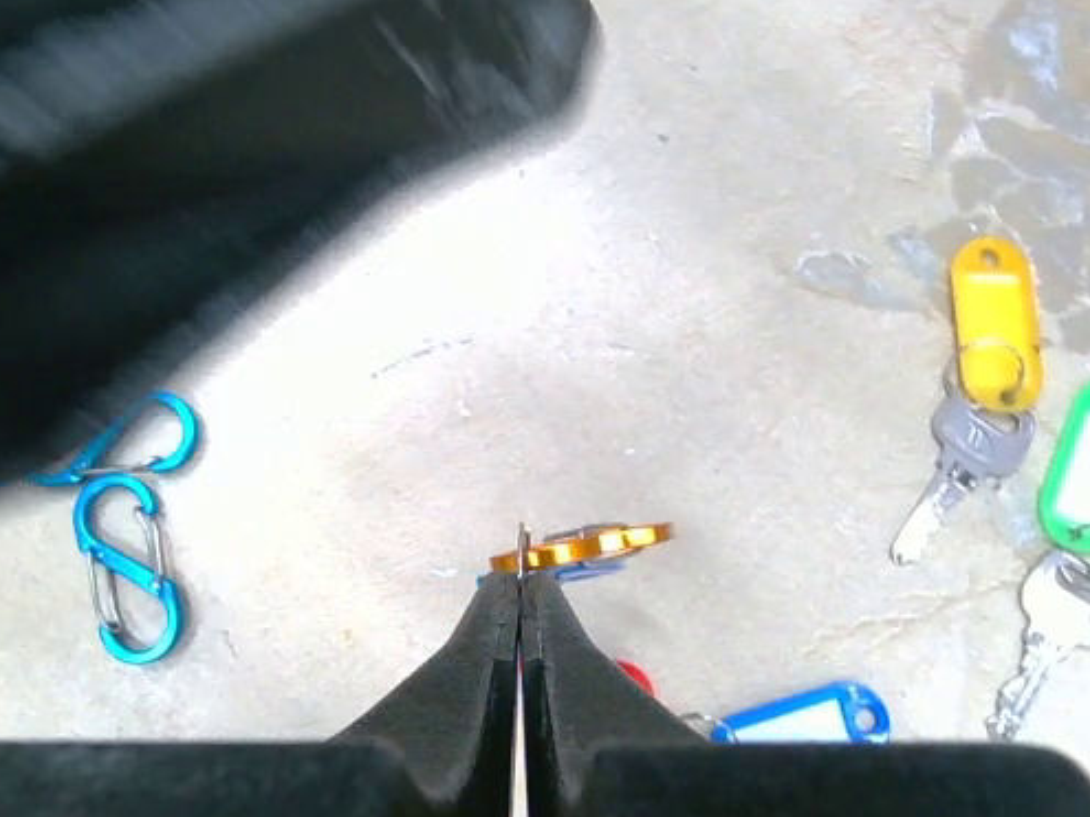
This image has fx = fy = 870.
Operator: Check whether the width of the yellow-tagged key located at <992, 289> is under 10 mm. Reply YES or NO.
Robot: NO
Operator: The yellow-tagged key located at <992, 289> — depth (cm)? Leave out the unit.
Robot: 23.1
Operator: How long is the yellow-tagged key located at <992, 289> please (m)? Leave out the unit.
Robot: 0.049
